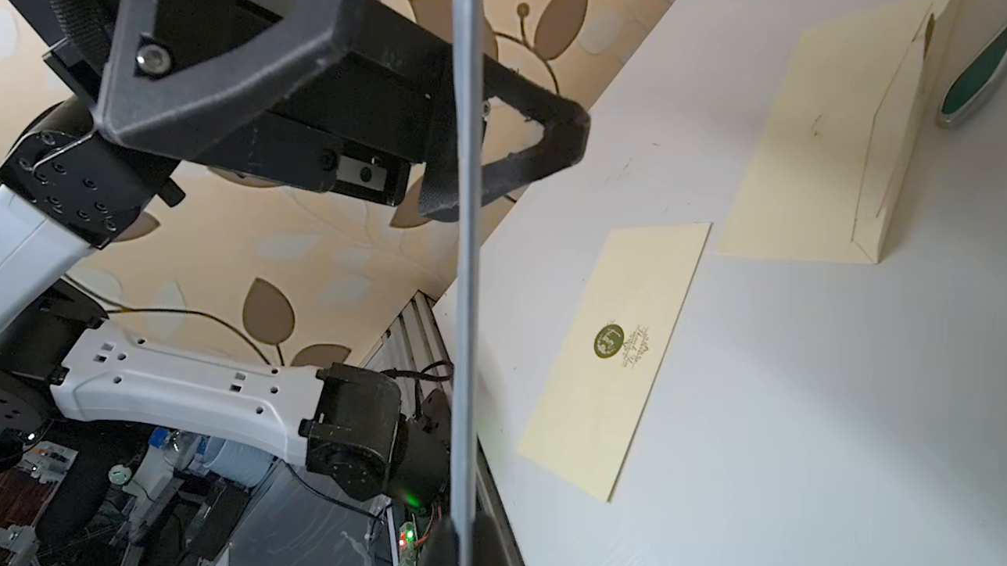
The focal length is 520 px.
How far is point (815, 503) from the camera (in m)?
0.27
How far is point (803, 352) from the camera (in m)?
0.32
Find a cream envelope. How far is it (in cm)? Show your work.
Pixel: (591, 406)
Endpoints: (562, 477), (660, 227)
Size in pixels = √((660 − 562)² + (477 − 227)²) = 269 px
Actual size ≈ 21.6 cm
Depth = focal length × actual size / size in pixels = 520 × 21.6 / 269 = 41.8 cm
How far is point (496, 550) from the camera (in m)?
0.09
